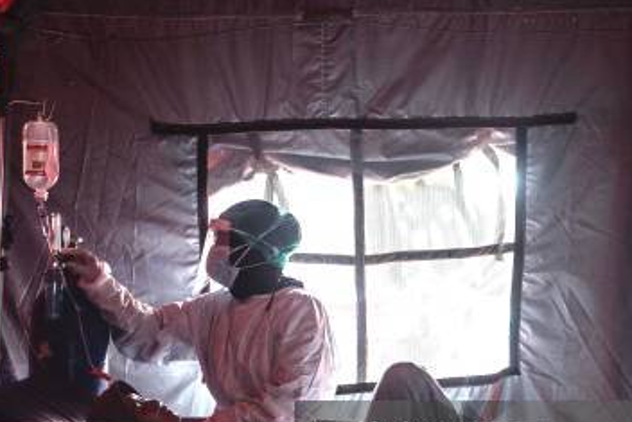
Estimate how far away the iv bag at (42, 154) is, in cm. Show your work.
Edge pixels: (39, 116), (41, 201)
Real size ≈ 32.9 cm
Apparent size = sqrt((41 - 39)^2 + (201 - 116)^2) = 85 px
Focal length ≈ 1620 px
Depth = focal length * real size / apparent size = 1620 * 32.9 / 85 = 627.0 cm
